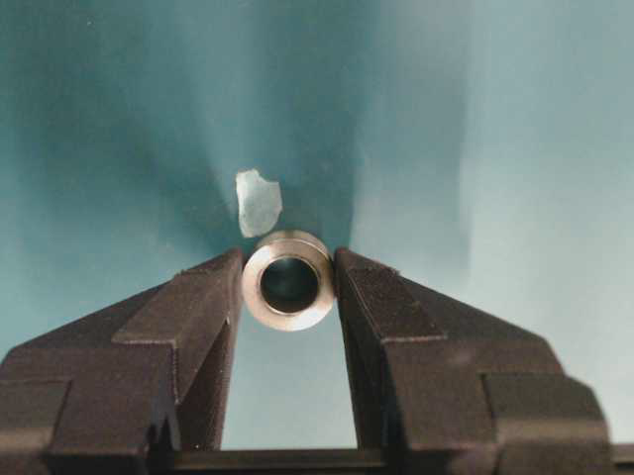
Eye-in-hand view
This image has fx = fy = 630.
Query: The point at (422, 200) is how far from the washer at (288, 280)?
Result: 1.7in
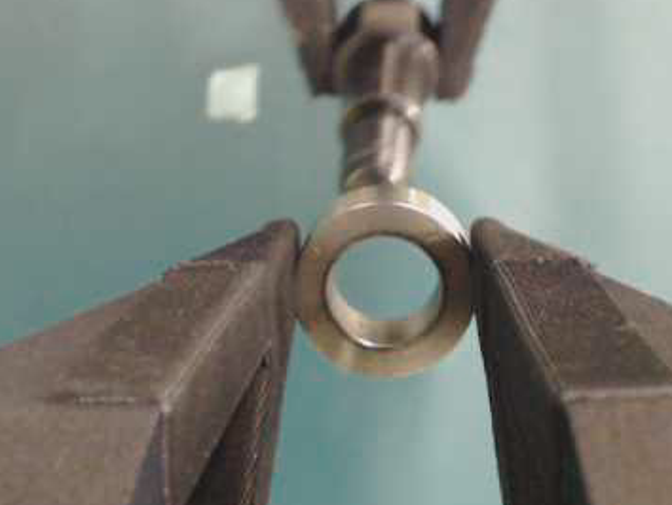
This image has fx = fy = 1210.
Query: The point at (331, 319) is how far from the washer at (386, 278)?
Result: 4.1in
